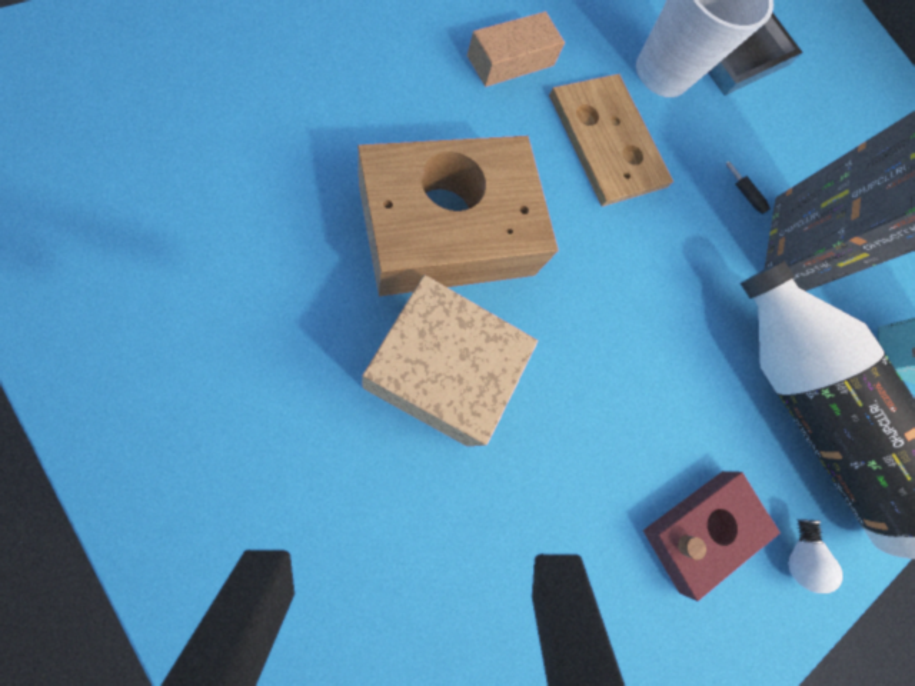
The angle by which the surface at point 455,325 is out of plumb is 90 degrees.
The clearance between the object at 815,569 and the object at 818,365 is 2.7cm.
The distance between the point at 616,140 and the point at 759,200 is 13.0cm.
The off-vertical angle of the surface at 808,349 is 34 degrees.
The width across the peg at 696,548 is 1.3cm.
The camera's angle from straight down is 17 degrees.
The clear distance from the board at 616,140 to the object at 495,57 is 2.3cm.
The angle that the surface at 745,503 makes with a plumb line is 90 degrees.
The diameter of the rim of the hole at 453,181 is 4.2cm.
